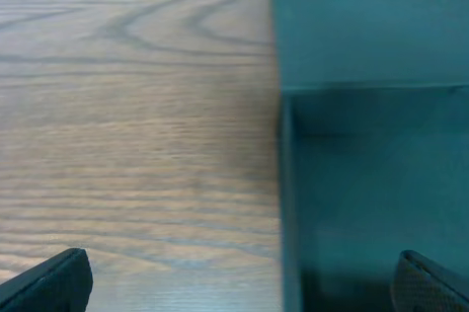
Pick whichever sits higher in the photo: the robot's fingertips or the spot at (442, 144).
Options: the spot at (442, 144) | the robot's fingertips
the spot at (442, 144)
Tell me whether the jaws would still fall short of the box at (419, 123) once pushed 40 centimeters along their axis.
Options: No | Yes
No
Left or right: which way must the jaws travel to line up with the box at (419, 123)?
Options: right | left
right
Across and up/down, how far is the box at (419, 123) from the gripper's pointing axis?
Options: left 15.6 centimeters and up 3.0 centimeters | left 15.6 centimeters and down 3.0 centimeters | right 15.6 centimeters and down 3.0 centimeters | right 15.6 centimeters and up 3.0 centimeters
right 15.6 centimeters and down 3.0 centimeters
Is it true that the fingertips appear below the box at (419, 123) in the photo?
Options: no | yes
yes
